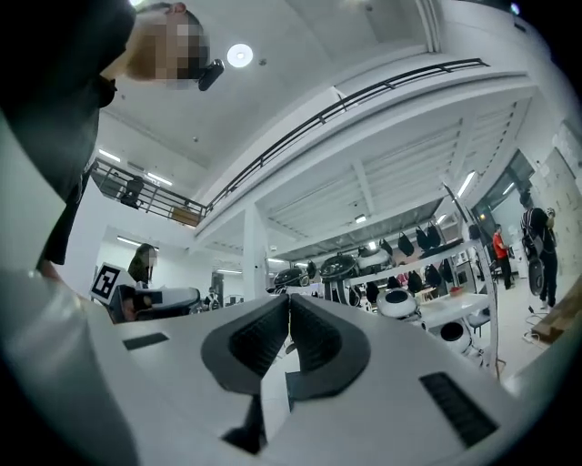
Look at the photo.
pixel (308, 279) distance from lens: 1.57 meters
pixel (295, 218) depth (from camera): 2.96 meters
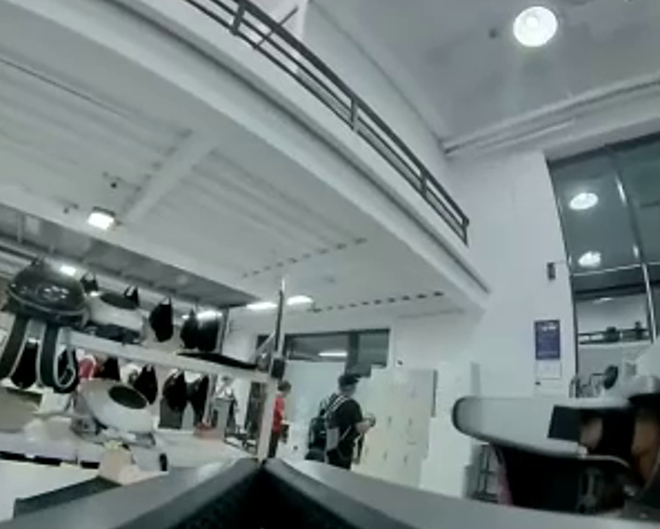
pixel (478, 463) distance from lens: 3.33 meters
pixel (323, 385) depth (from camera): 5.52 meters
